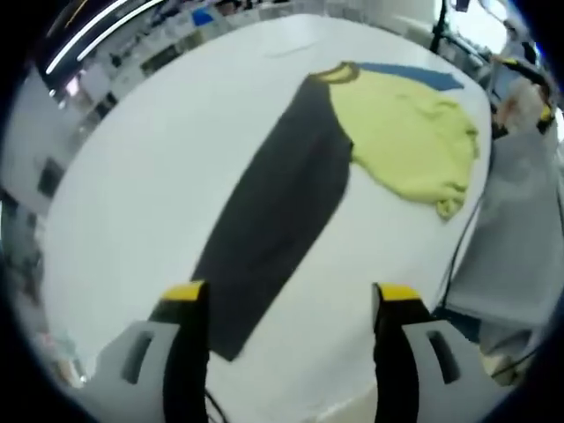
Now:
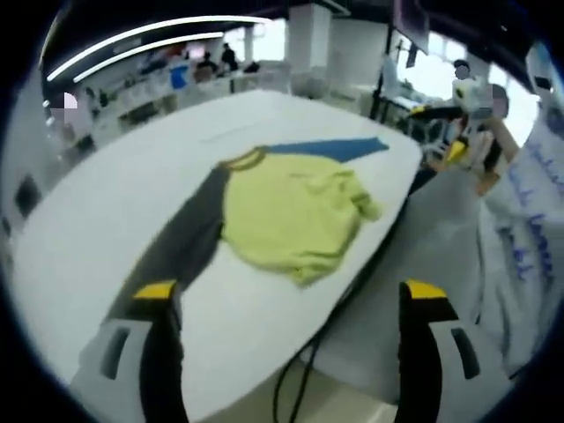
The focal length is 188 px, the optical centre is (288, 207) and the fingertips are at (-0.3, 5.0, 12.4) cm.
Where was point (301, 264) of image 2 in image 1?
[447, 196]
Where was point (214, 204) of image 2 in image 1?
[327, 120]
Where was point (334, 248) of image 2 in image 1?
[465, 182]
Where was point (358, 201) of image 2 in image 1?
[469, 135]
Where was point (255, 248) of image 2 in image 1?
[396, 175]
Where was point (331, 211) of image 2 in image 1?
[452, 141]
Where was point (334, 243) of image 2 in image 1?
[465, 176]
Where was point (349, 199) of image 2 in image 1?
[463, 132]
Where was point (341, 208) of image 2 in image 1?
[458, 140]
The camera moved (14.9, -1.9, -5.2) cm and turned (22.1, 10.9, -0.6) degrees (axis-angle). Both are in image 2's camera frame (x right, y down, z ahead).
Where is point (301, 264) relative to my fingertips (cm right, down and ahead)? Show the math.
In image 1: (447, 196)
Lens distortion: too large to triangulate
Depth by eye ~ 26.7 cm
Right of the camera ~ 1.9 cm
Down from the camera ~ 8.4 cm
Offset = (right, down, depth) - fingertips = (1.9, 8.4, 26.7) - (-0.3, 5.0, 12.4) = (2.2, 3.4, 14.3) cm
Would closing now pinch that exact spot? no
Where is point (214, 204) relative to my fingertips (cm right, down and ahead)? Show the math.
In image 1: (327, 120)
Lens distortion: too large to triangulate
Depth by eye ~ 34.6 cm
Right of the camera ~ -14.5 cm
Down from the camera ~ -0.4 cm
Offset = (right, down, depth) - fingertips = (-14.5, -0.4, 34.6) - (-0.3, 5.0, 12.4) = (-14.2, -5.4, 22.2) cm
Would closing now pinch that exact spot? no
